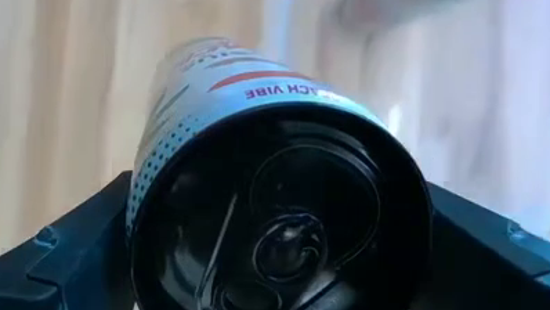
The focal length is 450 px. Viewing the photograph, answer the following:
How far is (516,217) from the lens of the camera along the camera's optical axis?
0.440 meters

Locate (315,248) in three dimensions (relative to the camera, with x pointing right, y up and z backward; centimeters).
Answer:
(0.7, -1.7, -8.8)

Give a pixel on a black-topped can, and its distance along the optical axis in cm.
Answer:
(268, 223), 8.4 cm

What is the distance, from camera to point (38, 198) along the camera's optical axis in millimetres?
374

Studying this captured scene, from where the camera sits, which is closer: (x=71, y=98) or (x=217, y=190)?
(x=217, y=190)

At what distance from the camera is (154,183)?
0.252 feet

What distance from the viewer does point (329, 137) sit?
81 mm

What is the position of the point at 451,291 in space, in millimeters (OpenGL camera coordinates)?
(30, -23, -82)

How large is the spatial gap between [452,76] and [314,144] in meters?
0.383

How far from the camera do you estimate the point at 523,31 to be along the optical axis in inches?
16.95

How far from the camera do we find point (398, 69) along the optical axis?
1.364 ft

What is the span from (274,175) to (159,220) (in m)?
0.022

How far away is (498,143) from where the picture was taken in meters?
0.433

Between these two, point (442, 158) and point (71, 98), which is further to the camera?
point (442, 158)

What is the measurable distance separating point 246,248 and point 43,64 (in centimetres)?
35.7

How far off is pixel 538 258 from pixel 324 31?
0.357 m

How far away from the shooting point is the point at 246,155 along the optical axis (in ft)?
0.259

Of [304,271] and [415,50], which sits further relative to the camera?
[415,50]
